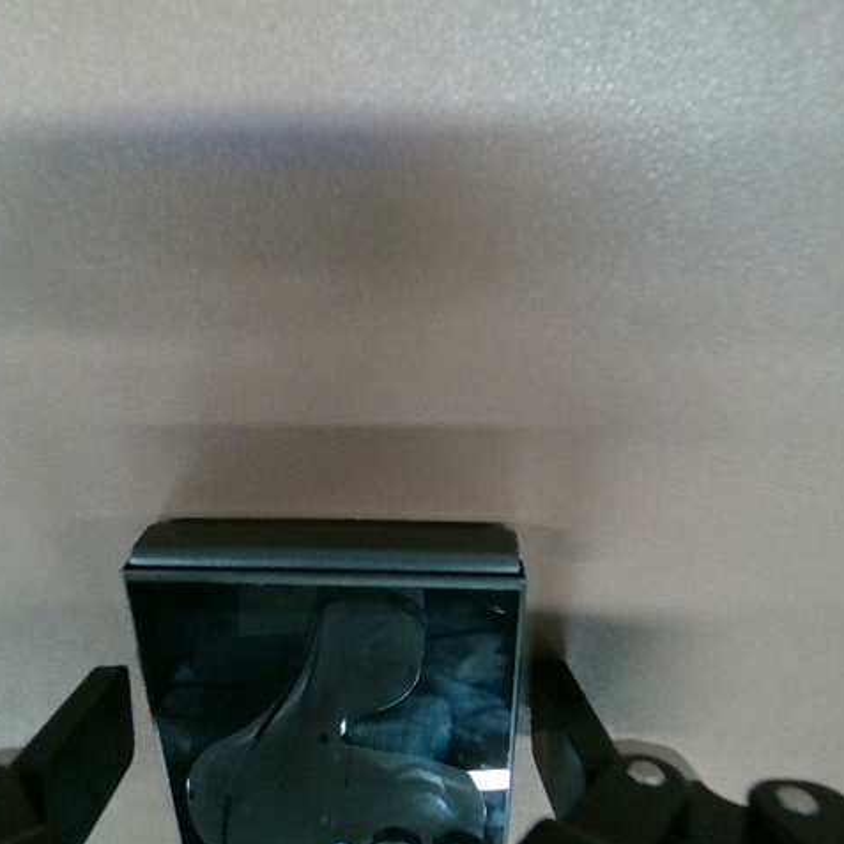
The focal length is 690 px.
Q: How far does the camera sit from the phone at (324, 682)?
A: It's 5.1 in away.
